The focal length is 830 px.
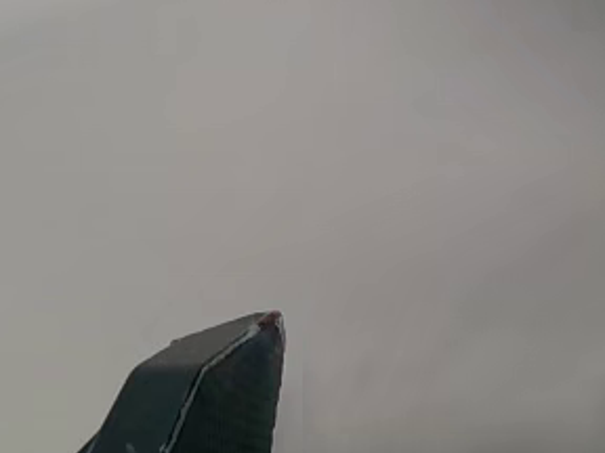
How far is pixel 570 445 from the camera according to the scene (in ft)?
0.362

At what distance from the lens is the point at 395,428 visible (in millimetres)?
120

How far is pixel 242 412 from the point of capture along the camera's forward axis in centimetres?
8.9

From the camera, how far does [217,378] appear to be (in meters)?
0.082

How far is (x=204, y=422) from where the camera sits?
0.250 feet

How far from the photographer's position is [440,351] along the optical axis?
13.1 centimetres
